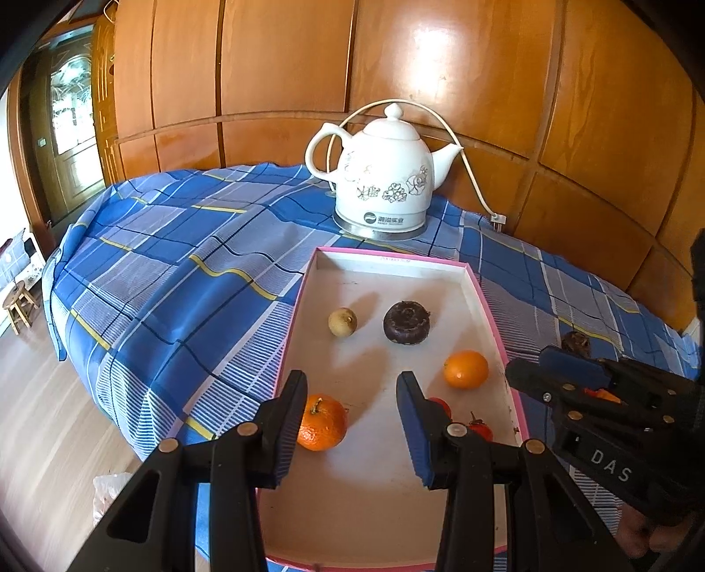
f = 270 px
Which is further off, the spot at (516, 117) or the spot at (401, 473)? The spot at (516, 117).
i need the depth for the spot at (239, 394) 0.200 m.
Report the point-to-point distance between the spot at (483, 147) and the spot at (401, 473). 0.536 m.
